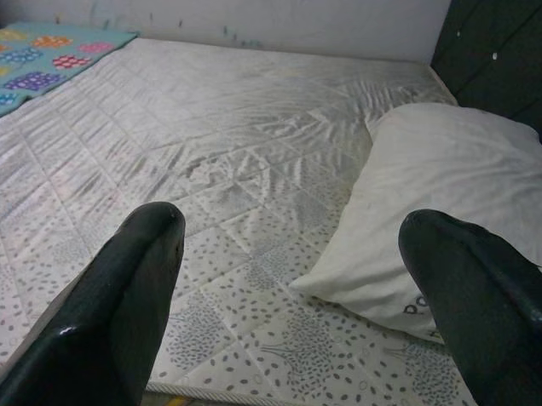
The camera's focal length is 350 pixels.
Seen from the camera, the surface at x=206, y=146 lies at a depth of 800 mm.
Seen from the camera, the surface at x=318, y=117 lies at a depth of 960 mm.
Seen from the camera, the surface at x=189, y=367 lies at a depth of 409 mm.
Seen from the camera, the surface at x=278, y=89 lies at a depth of 1099 mm.
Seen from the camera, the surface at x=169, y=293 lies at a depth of 90 mm.
